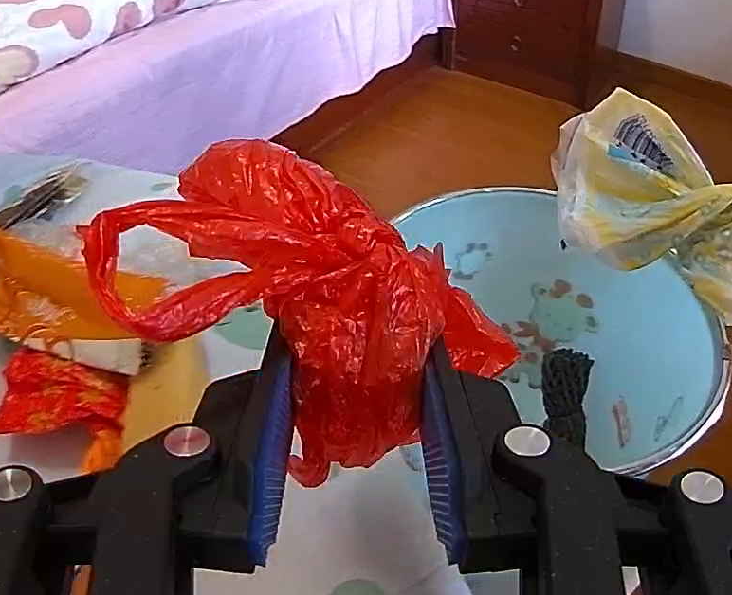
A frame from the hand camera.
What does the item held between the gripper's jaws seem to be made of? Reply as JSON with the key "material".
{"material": "plastic"}

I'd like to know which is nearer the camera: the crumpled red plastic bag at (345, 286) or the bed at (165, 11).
The crumpled red plastic bag.

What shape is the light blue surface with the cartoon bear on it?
Round

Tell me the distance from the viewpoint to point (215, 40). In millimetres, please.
1052 mm.

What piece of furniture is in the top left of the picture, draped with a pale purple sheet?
A bed

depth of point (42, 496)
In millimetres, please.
66 mm.

